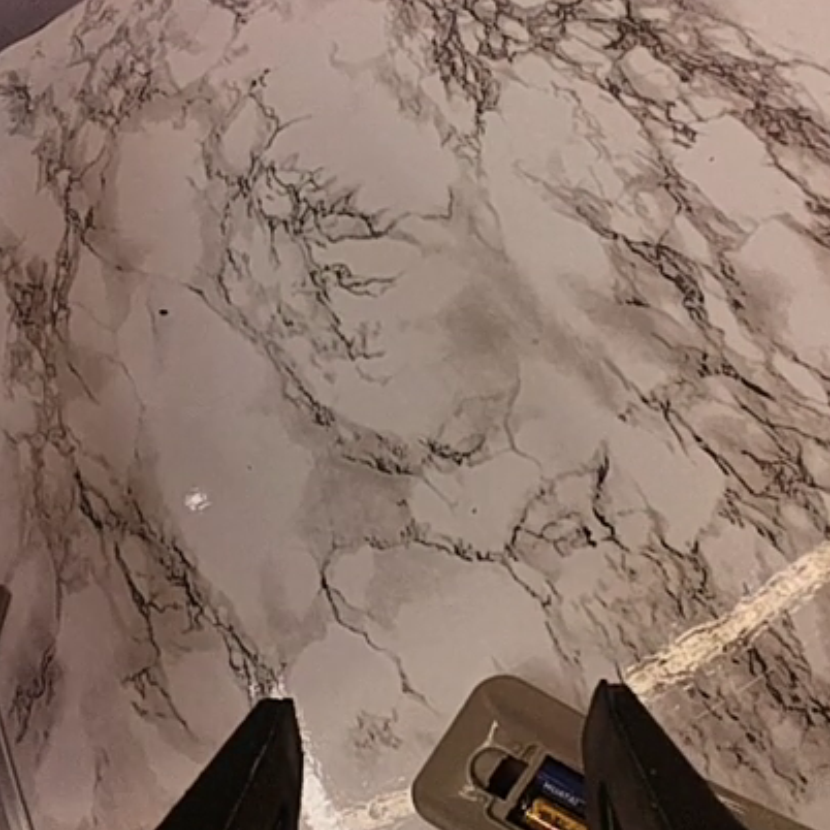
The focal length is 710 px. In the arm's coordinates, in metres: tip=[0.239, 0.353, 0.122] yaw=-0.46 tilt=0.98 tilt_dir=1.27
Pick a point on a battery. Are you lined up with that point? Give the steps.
Battery: pixel (546, 787)
Going straight down, the gripper lands at: (513, 722)
Offset right in the picture ≈ 0.008 m
Offset up in the picture ≈ -0.018 m
Picture right, in the arm's axes = (cos(yaw), sin(yaw)) = (cos(-0.46), sin(-0.46)) = (0.896, -0.444)
Picture up, in the arm's axes = (-sin(yaw), cos(yaw)) = (0.444, 0.896)
Move = offset right * picture right + offset up * picture up = 0.008 * (0.896, -0.444) + (-0.018) * (0.444, 0.896) = (-0.001, -0.020) m
New position = tip + move = (0.239, 0.353) + (-0.001, -0.020) = (0.238, 0.333) m
Length of the move = sqrt((-0.001)^2 + (-0.020)^2) = 0.02002 m
Lined up (within 0.02 m)? 0.02002 >= 0.02, so no
